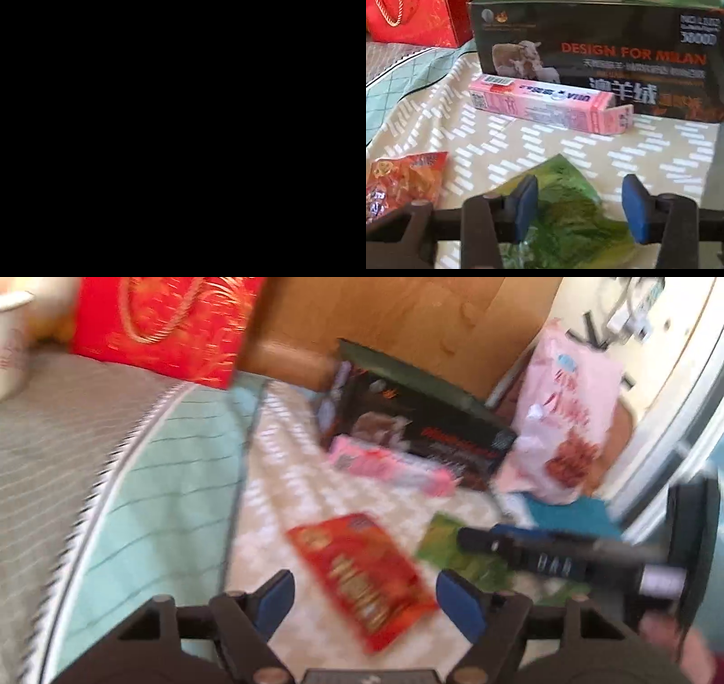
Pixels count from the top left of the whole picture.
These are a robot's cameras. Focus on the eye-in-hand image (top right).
Query: Looking at the picture, what's the actual width of the pink carton at (549, 106)?
a: 60 millimetres
b: 30 millimetres
Result: b
